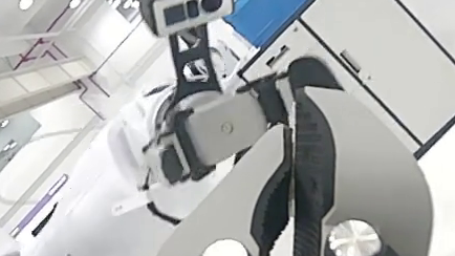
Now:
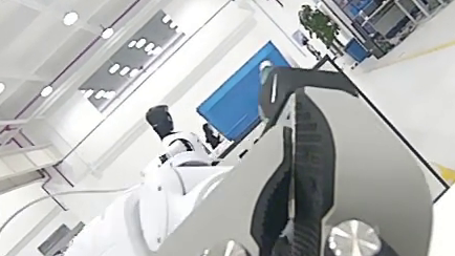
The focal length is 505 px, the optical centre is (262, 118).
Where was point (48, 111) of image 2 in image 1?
[78, 23]
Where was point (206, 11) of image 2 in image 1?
out of view
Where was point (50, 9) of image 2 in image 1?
out of view
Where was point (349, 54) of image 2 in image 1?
out of view
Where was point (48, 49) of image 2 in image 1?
out of view
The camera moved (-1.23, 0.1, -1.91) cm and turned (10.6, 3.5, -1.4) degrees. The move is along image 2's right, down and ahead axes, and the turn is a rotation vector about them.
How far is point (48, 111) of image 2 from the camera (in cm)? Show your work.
In image 1: (78, 23)
Lens distortion: small
Corrected for the turn = (78, 23) rotated by (-10.6, -3.5, 1.4) degrees = (47, 112)
Parallax in x = 47 - 48 = -1 px, too small to triangulate
Depth by eye ≈ 737.3 cm
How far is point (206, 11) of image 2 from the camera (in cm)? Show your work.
In image 1: out of view, so can't triangulate
Depth by eye ≈ 722.7 cm
